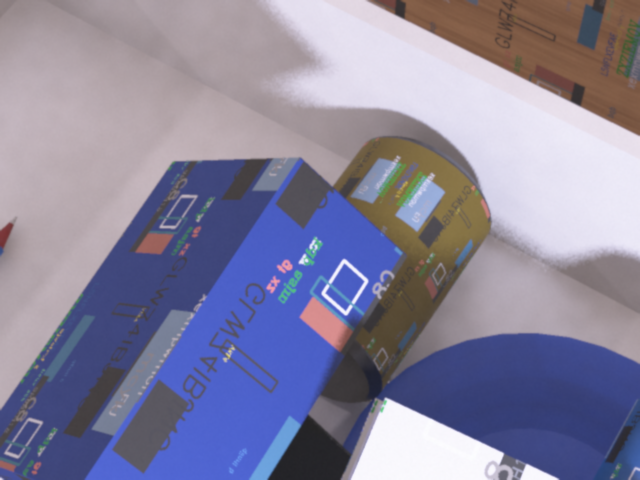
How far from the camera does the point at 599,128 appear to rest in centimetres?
76.3

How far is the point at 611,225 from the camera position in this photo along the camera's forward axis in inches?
31.69

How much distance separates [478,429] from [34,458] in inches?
8.99

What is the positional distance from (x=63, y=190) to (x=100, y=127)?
42 millimetres

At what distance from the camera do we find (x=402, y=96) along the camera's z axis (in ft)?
2.69

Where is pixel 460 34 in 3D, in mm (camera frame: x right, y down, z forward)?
(106, -155, 1307)

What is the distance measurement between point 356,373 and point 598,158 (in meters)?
0.14

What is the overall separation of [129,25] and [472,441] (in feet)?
1.17

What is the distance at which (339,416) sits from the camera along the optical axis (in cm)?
81.7

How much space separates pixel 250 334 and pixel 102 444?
72 millimetres

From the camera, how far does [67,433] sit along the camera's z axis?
66.9cm

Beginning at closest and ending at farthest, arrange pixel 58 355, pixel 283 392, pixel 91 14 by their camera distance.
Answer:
pixel 283 392 < pixel 58 355 < pixel 91 14

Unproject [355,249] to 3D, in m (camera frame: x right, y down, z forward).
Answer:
(0.014, 0.004, 0.694)

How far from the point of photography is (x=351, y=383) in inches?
30.95

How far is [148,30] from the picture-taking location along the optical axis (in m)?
0.91

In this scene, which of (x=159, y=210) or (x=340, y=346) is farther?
(x=159, y=210)

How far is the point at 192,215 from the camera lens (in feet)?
2.35

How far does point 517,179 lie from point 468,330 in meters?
0.08

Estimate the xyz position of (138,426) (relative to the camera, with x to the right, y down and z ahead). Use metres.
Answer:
(-0.067, 0.069, 0.644)

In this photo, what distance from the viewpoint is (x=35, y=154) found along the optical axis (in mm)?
892

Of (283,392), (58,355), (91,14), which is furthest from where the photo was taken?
(91,14)

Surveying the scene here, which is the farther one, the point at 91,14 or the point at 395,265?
the point at 91,14

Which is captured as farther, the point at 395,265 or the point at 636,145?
the point at 636,145
